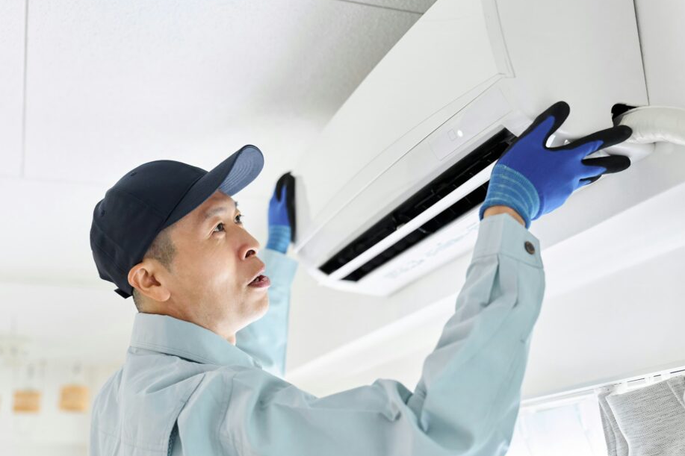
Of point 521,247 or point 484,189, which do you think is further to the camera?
point 484,189

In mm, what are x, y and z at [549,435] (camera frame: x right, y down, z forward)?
(421, 422, 1562)

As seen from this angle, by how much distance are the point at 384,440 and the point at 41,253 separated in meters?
2.22

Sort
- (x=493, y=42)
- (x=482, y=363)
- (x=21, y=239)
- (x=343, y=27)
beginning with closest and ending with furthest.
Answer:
(x=482, y=363) < (x=493, y=42) < (x=343, y=27) < (x=21, y=239)

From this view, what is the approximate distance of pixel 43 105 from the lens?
1.79m

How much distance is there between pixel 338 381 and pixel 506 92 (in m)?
1.94

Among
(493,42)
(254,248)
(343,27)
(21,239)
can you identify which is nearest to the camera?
(493,42)

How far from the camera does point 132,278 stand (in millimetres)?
1245

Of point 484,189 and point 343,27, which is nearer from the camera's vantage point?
point 484,189

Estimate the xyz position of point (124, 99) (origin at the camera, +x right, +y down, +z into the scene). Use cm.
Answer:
(-51, -30, 179)

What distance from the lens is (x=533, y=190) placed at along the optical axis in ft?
3.22

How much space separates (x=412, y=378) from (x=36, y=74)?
1.23 metres

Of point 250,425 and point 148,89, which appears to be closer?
point 250,425

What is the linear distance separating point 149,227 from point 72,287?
206 centimetres

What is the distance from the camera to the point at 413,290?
183 centimetres

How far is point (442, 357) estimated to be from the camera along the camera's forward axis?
867mm

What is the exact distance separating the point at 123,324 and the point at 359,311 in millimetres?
1976

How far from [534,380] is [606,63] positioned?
717mm

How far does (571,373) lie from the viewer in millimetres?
1444

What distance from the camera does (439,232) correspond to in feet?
4.75

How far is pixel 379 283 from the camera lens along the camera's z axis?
1.80 meters

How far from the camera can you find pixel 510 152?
994 millimetres

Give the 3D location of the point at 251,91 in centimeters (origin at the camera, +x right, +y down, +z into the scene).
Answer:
(-21, -32, 178)
